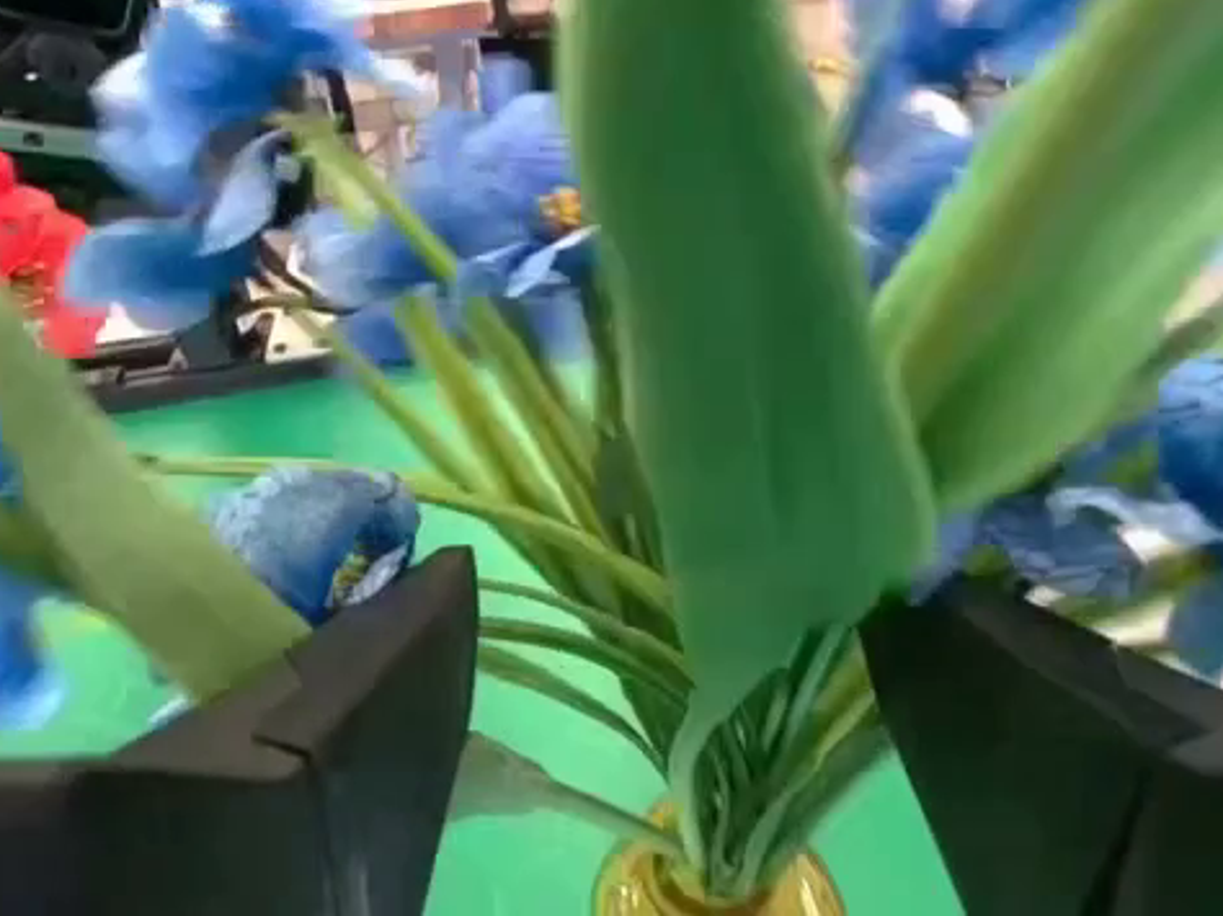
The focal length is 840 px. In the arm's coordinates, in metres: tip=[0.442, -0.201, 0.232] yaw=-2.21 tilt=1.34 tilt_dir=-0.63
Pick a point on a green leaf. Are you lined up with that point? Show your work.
Green leaf: at (749, 375)
Going straight down, the gripper lands at: (656, 588)
Gap right in the picture: about 0.009 m
Gap up in the picture: about -0.010 m (measured parallel to the ground, though from here the point appears above the landing spot)
Picture right, in the arm's axes = (cos(yaw), sin(yaw)) = (cos(-2.21), sin(-2.21)) = (-0.597, -0.803)
Picture up, in the arm's axes = (-sin(yaw), cos(yaw)) = (0.803, -0.597)
Move = gap right * picture right + gap up * picture up = 0.009 * (-0.597, -0.803) + (-0.010) * (0.803, -0.597) = (-0.013, -0.001) m
Target = tip + move = (0.442, -0.201) + (-0.013, -0.001) = (0.429, -0.202) m
Distance to move = sqrt((-0.013)^2 + (-0.001)^2) = 0.013 m
Lined up (within 0.02 m)? 0.013 < 0.02, so yes
